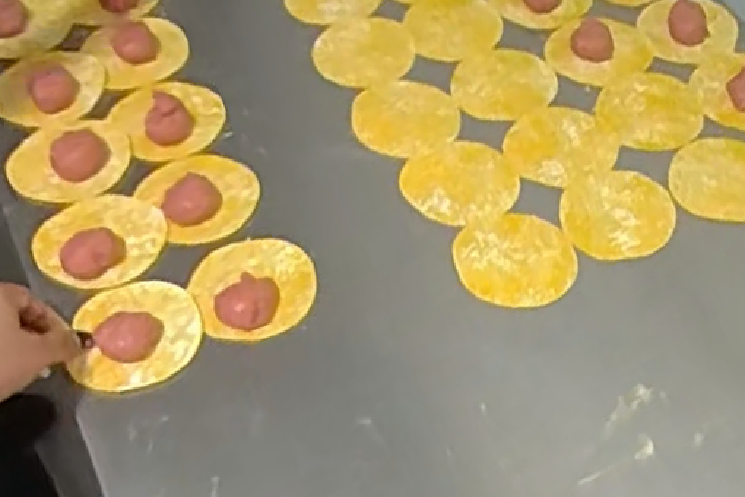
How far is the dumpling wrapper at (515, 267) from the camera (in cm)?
66.8
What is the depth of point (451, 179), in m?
0.70
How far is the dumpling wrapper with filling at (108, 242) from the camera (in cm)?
65.2
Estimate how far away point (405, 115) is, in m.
0.74
